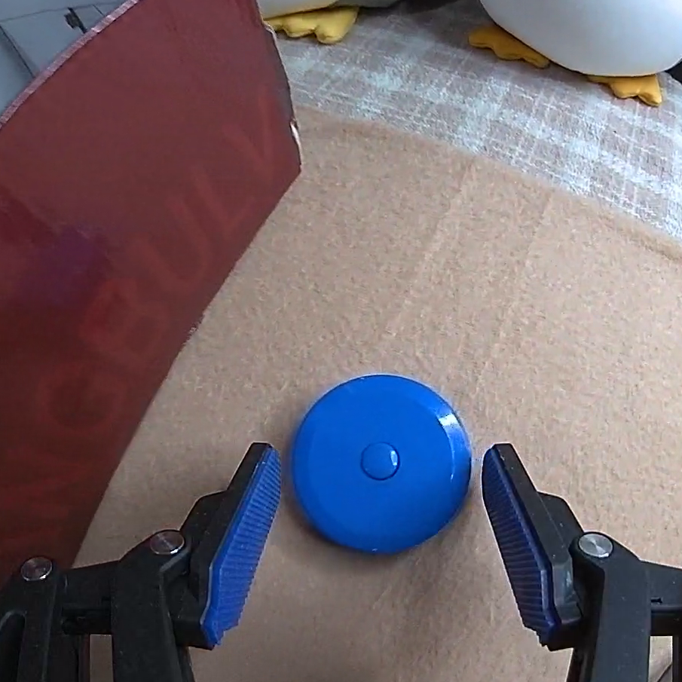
Tell me how wide the blue disc is.
about 0.049 m
